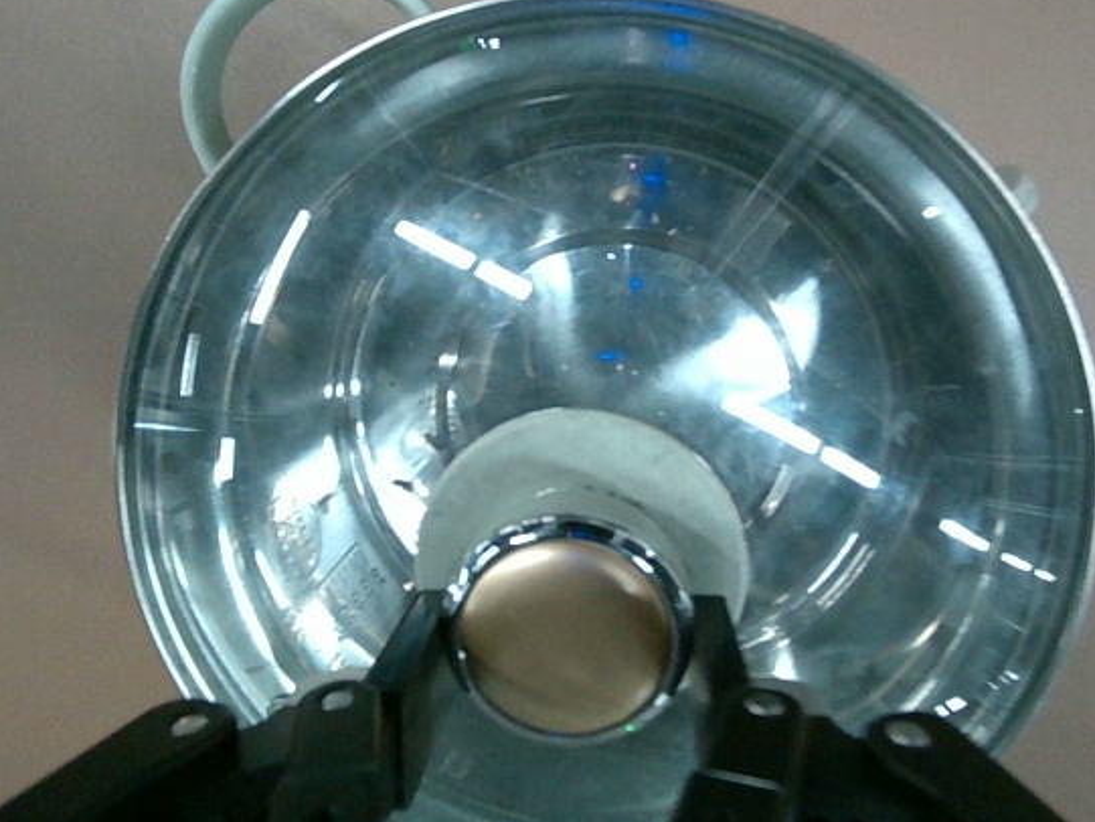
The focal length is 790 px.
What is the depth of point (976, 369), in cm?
18.6
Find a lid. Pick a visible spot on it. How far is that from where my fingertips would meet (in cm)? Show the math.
Where the fingertips would meet: at (570, 663), depth ≈ 16.4 cm
Lid: at (628, 262), depth ≈ 20.7 cm
Ahead = object depth - fingertip depth = 20.7 - 16.4 = 4.3 cm
Right of the fingertips ≈ 1.3 cm
Down from the fingertips ≈ -9.0 cm
Total distance = √(ahead² + right² + down²) = √(4.3² + 1.3² + (-9.0)²) = 10.1 cm
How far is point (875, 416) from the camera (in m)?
0.20
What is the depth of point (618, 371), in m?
0.21
